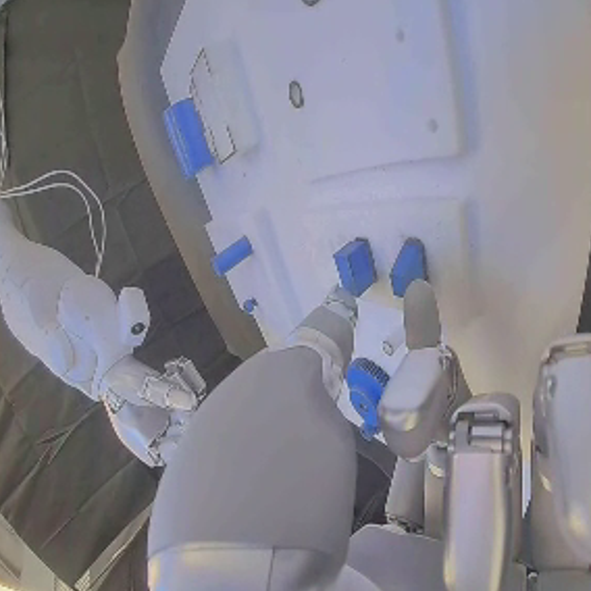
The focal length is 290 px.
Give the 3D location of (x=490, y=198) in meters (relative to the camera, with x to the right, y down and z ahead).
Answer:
(0.072, -0.034, 0.092)

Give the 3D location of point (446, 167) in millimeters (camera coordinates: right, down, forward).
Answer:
(58, -45, 103)

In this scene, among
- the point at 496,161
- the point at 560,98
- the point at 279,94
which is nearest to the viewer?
the point at 560,98

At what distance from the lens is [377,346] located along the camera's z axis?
0.190 metres

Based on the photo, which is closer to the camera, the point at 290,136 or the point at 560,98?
the point at 560,98

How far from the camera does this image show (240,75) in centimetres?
18.7

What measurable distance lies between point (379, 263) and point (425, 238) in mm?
34

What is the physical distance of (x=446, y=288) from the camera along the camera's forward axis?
4.74 inches

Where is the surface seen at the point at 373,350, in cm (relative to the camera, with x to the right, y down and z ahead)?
(5.5, 3.1, 19.6)

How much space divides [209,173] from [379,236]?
0.243 m

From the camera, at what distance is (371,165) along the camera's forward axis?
0.429ft

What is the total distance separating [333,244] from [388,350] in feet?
0.210

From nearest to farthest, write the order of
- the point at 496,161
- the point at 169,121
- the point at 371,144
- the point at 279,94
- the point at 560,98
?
the point at 560,98 → the point at 496,161 → the point at 371,144 → the point at 279,94 → the point at 169,121

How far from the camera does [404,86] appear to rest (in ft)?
0.332

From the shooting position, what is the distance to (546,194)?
7.3 centimetres

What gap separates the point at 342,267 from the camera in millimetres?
154

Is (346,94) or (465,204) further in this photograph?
(346,94)

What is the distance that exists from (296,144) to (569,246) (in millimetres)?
152

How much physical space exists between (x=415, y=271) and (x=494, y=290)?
0.037 meters

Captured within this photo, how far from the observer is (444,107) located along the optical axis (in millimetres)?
92

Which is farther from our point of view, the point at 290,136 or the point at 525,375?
the point at 290,136

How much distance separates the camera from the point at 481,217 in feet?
0.321

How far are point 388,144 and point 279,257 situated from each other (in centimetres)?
14.3
